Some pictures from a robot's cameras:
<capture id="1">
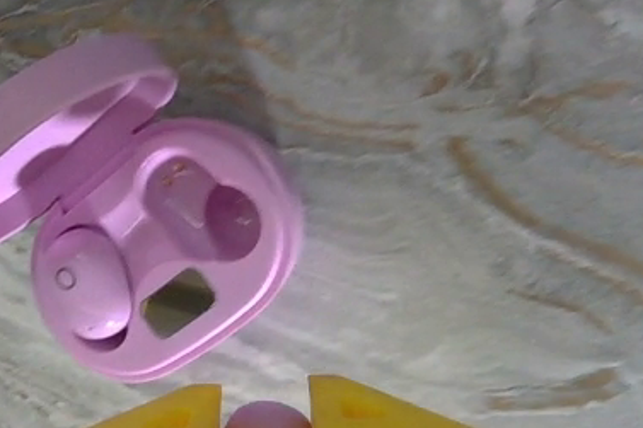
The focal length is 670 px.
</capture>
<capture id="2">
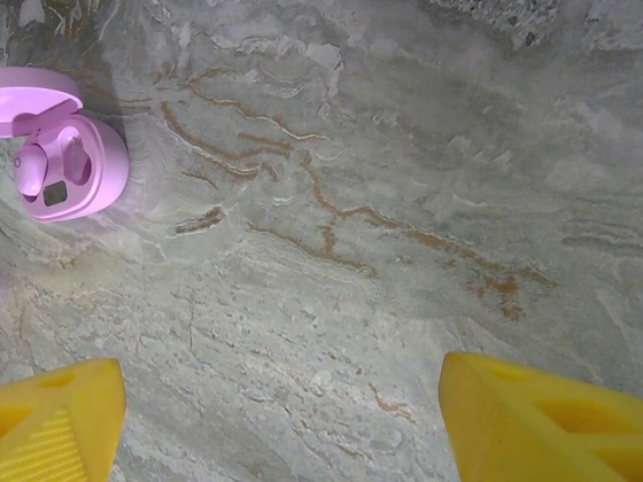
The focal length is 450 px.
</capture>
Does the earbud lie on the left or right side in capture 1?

left

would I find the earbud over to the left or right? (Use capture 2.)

left

